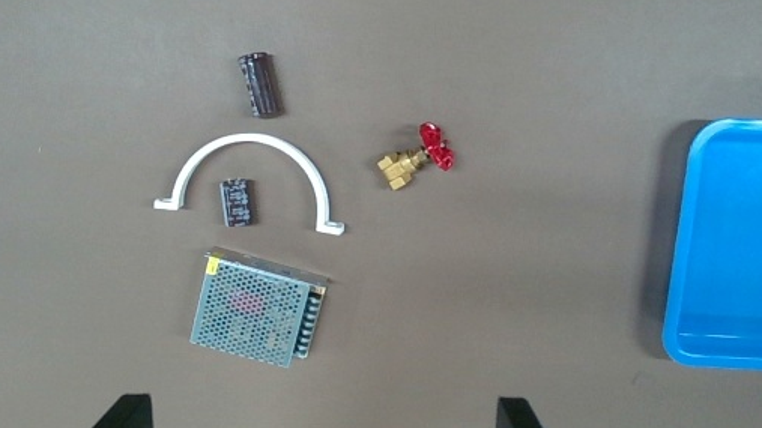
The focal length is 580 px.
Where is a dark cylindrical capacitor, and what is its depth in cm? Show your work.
Position in the image: (262, 84)
Edges: (253, 53), (271, 118)
Size in pixels = √((271 − 253)² + (118 − 53)²) = 67 px
True size ≈ 6.7 cm
Depth = focal length × true size / size in pixels = 580 × 6.7 / 67 = 58.0 cm
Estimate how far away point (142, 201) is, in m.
0.630
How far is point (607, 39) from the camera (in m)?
0.591
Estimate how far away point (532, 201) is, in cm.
62.2
